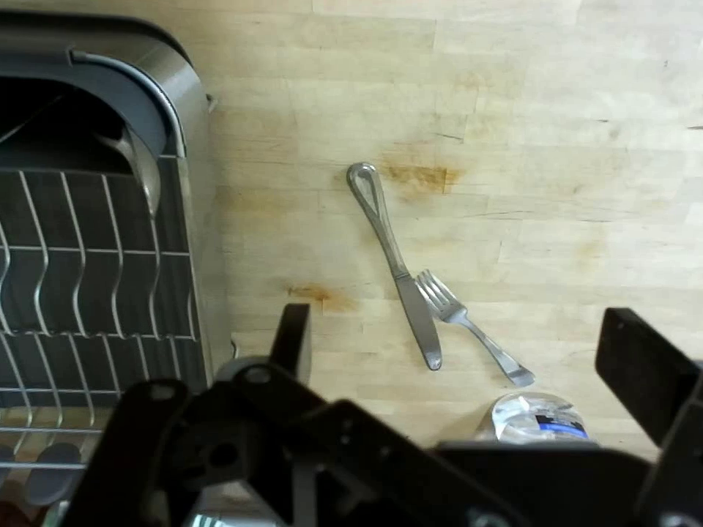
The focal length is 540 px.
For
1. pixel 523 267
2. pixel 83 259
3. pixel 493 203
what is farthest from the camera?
pixel 523 267

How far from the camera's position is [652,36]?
0.40 metres

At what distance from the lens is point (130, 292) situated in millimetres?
457

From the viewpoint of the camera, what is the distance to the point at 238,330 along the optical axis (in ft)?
1.80

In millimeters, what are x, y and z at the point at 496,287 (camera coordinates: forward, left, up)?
(525, -142, -23)

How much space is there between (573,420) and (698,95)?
336mm

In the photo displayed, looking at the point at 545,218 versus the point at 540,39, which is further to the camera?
the point at 545,218

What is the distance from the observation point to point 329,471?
8.8 centimetres

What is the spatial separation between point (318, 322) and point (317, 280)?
2.00 inches

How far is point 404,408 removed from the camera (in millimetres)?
613

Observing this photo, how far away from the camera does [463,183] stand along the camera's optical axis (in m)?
0.47

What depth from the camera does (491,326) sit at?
21.69 inches

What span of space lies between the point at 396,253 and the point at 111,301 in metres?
0.25

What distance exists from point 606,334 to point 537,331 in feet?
1.38

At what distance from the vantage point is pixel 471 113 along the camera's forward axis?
433 mm

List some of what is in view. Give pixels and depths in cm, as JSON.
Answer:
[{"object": "fork", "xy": [458, 314], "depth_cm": 53.2}]

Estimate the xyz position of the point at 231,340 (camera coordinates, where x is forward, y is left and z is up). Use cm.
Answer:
(53.0, 11.9, -7.7)

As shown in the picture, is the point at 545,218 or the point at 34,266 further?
the point at 545,218
